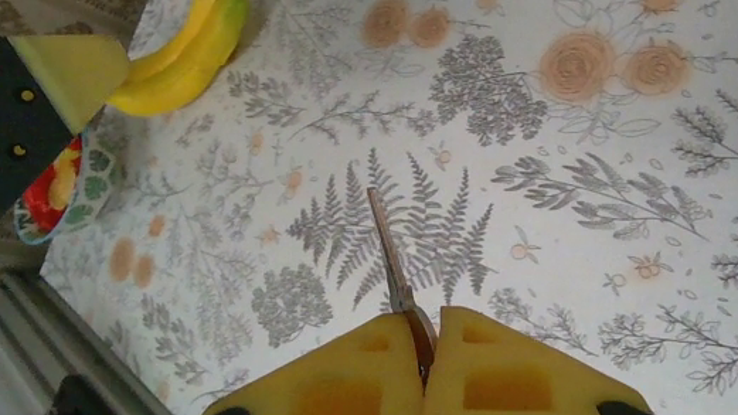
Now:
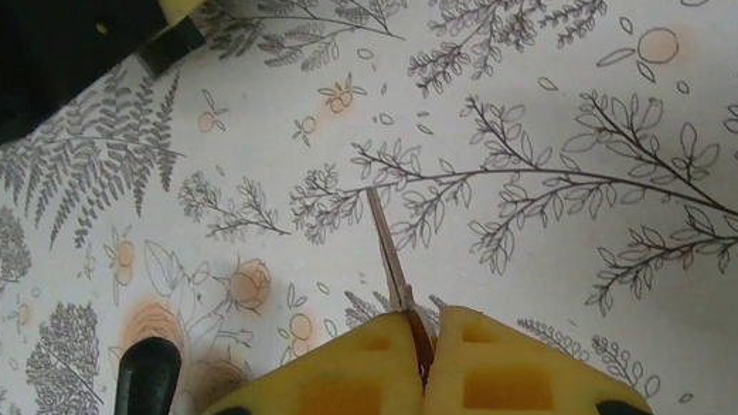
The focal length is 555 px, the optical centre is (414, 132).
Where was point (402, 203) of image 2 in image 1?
[702, 358]
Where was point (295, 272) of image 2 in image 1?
hidden
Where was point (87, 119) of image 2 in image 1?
[394, 216]
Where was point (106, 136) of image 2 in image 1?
[416, 236]
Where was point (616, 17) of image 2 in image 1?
out of view
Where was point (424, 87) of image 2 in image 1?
[725, 280]
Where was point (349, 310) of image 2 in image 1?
out of view
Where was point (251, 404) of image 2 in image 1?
on the gripper
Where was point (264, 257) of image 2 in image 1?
hidden
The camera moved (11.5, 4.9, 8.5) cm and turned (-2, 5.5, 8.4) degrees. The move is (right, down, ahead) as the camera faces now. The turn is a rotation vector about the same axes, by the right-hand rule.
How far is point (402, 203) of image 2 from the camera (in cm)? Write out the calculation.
Same point in image 1: (702, 358)
Lens distortion: small
Corrected for the turn = (702, 358) rotated by (2, -5.5, -8.4) degrees = (661, 288)
Disparity in x = 661 - 402 = 259 px
Pixels from centre = 661 - 414 = 247 px
Depth = (focal length · move right - pixels from centre · move ahead) / disparity = (555 · 11.5 - 247 · 8.5) / 259 = (6382.5 - 2099.5) / 259 = 4283 / 259 = 16.5 cm
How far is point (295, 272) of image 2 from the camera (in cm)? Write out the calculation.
Same point in image 1: hidden, so can't triangulate
Depth by eye ≈ 17.7 cm
